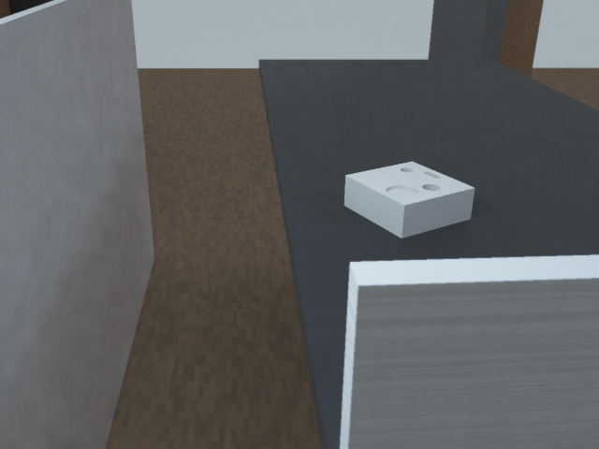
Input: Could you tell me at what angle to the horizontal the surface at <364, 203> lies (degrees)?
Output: 90°
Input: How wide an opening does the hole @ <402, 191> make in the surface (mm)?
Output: 40 mm
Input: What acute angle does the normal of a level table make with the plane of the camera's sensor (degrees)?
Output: 24°
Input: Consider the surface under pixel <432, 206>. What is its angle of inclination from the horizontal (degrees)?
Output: 90°
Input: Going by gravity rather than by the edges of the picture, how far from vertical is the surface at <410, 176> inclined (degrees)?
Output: 85°
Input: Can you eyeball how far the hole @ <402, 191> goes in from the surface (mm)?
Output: 4 mm
